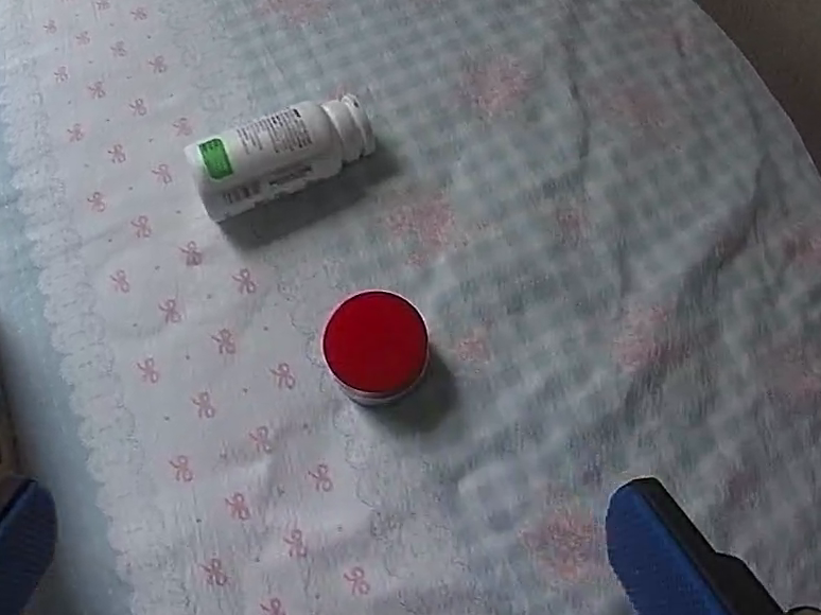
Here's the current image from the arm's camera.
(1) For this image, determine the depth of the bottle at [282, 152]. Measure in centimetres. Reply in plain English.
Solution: In this image, the depth of the bottle at [282, 152] is roughly 35.7 cm.
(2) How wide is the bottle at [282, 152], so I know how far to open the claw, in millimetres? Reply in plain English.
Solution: A gripper closing on the bottle at [282, 152] needs an opening of about 46 mm.
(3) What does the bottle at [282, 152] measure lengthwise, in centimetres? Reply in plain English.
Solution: Measured along its longest side, the bottle at [282, 152] is about 10.5 cm.
